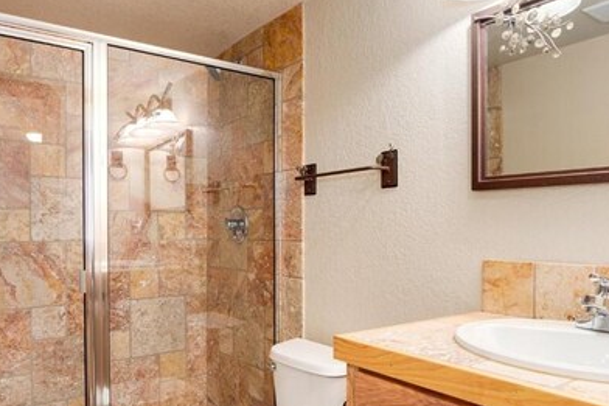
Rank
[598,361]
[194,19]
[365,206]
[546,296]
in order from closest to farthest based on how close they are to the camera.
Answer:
[598,361]
[546,296]
[365,206]
[194,19]

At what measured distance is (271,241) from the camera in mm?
2396

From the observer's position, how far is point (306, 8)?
2268mm

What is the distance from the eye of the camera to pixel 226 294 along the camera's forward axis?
2.65 m

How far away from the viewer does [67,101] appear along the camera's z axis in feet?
7.27

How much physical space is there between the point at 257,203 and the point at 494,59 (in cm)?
131

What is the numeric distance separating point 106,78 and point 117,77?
0.08m

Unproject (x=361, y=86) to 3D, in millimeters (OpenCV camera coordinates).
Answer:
(219, -448, 1978)

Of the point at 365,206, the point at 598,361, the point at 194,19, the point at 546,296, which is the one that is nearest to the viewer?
the point at 598,361

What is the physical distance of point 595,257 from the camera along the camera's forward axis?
1269 millimetres

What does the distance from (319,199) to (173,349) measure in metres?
1.23

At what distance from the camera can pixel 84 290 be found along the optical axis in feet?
6.61

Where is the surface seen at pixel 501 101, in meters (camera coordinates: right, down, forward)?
(0.58, -0.29, 1.50)

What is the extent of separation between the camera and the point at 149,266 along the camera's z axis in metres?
2.55

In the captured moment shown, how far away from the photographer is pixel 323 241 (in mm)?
2123

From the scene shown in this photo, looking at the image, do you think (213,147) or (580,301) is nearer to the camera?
(580,301)

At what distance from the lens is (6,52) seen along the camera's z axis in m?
2.13

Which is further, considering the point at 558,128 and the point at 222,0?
the point at 222,0

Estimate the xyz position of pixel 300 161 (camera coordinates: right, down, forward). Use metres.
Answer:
(-0.02, -0.19, 2.28)

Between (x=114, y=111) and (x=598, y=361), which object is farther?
(x=114, y=111)

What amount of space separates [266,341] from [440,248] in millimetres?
1127

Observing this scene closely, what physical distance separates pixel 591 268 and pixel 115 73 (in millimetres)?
1888

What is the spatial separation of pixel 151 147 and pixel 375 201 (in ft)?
4.00
